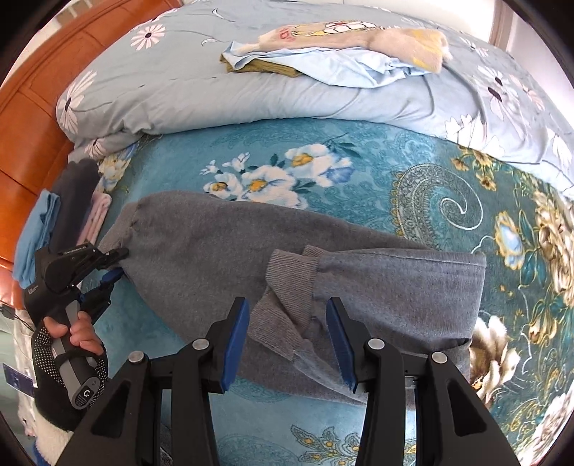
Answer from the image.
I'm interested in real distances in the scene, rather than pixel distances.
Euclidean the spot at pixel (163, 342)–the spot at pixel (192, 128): 38.4 cm.
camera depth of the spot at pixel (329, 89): 28.4 cm.
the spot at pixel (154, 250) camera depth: 26.8 cm.
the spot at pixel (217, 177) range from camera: 32.8 cm.
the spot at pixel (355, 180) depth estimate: 27.2 cm.
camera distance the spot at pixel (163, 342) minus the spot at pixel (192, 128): -11.1 cm.
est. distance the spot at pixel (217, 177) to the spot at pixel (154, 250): 14.9 cm.
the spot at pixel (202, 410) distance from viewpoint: 4.6 cm.
